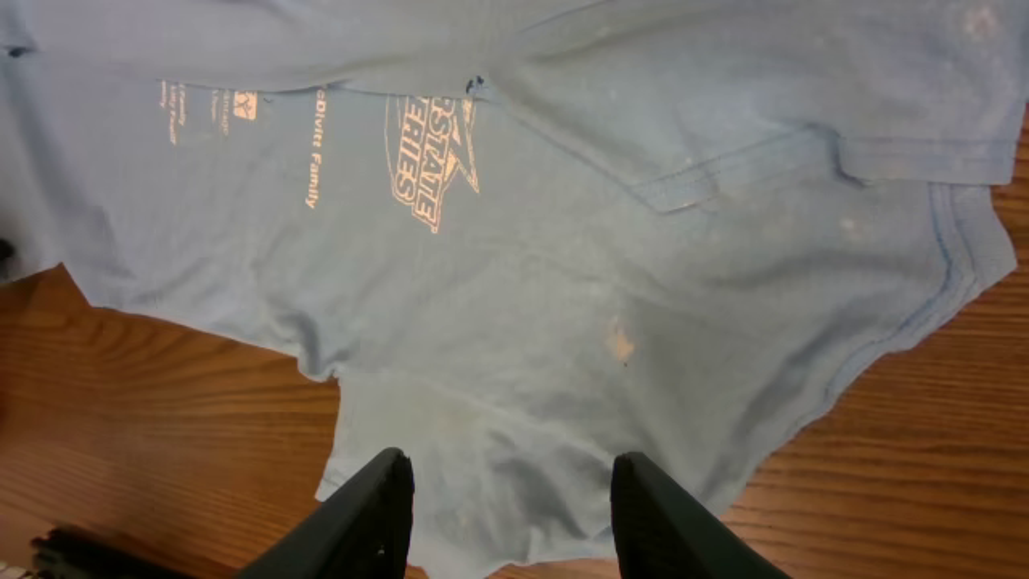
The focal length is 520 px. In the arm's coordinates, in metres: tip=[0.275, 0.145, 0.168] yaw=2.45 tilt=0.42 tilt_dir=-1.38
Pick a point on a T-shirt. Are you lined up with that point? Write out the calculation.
T-shirt: at (552, 327)
Spot straight below the gripper: (628, 303)
Error right in the picture: about -0.039 m
Error up in the picture: about -0.015 m
Picture right, in the arm's axes = (cos(yaw), sin(yaw)) = (cos(2.45), sin(2.45)) = (-0.770, 0.638)
Picture up, in the arm's axes = (-sin(yaw), cos(yaw)) = (-0.638, -0.770)
Move = error right * picture right + error up * picture up = -0.039 * (-0.770, 0.638) + (-0.015) * (-0.638, -0.770) = (0.040, -0.013) m
Goal = tip + move = (0.275, 0.145) + (0.040, -0.013) = (0.315, 0.132) m
Length of the move = sqrt(0.040^2 + (-0.013)^2) = 0.042 m
Lined up (within 0.02 m)? 0.042 >= 0.02, so no
